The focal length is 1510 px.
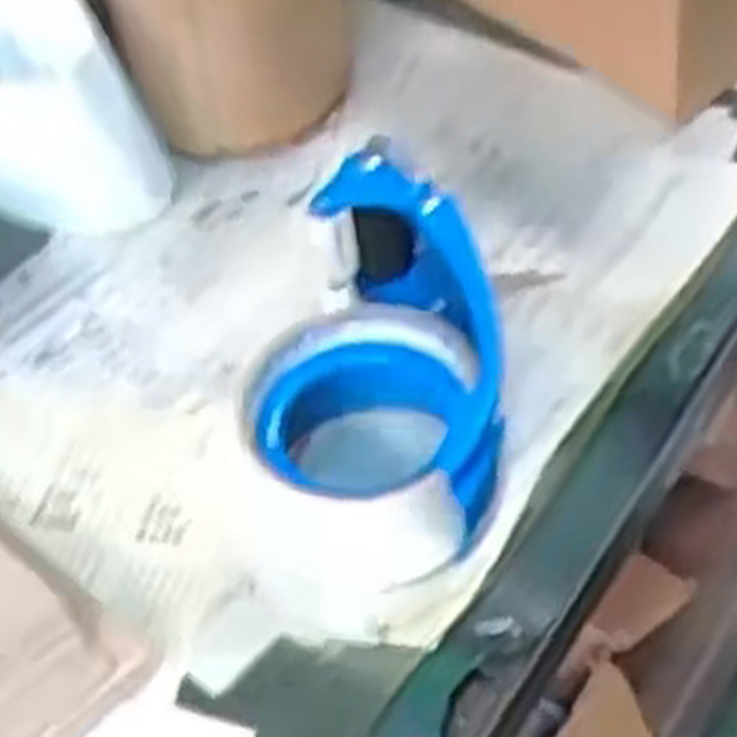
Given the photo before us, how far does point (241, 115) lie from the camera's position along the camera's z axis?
25.65 inches

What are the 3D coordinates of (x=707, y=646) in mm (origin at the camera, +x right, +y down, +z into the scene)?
(206, 169, 898)

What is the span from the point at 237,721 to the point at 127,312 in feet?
0.60

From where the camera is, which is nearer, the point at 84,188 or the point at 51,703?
the point at 51,703

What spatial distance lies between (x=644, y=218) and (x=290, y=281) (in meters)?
0.15

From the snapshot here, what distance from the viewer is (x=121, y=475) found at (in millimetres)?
559

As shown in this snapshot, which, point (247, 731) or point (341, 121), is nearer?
point (247, 731)

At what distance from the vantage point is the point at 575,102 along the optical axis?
0.64 meters

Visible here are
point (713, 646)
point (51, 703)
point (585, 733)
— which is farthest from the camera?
point (713, 646)

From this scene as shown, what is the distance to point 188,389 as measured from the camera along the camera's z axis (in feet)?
1.87

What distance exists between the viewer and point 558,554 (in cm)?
51.2

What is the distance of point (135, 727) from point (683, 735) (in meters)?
0.50

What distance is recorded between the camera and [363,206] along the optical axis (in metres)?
0.56

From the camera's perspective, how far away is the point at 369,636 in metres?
0.50

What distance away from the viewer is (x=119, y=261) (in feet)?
2.04

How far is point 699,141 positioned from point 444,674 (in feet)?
0.90

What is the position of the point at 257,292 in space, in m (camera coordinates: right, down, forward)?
(-0.044, -0.030, 0.612)

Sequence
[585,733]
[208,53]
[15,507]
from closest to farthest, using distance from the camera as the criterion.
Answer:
[15,507]
[208,53]
[585,733]

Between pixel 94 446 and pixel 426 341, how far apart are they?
0.440ft

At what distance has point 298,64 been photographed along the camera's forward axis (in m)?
0.62

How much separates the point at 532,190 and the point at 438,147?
0.07 m

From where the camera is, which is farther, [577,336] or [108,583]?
[577,336]

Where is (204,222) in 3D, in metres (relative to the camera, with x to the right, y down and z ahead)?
(-0.067, -0.060, 0.641)
